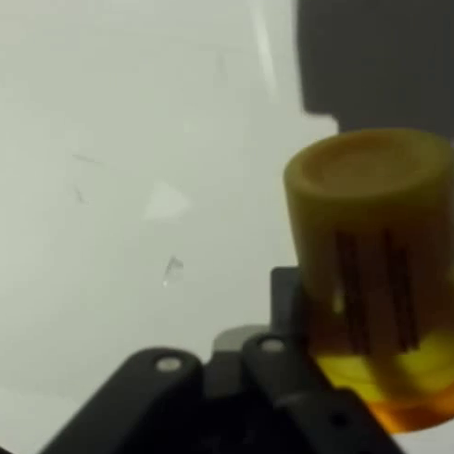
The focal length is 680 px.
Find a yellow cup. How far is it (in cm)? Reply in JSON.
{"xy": [384, 261], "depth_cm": 13.9}
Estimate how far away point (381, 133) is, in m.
0.160
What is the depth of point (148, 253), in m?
0.272
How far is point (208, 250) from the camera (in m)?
0.269
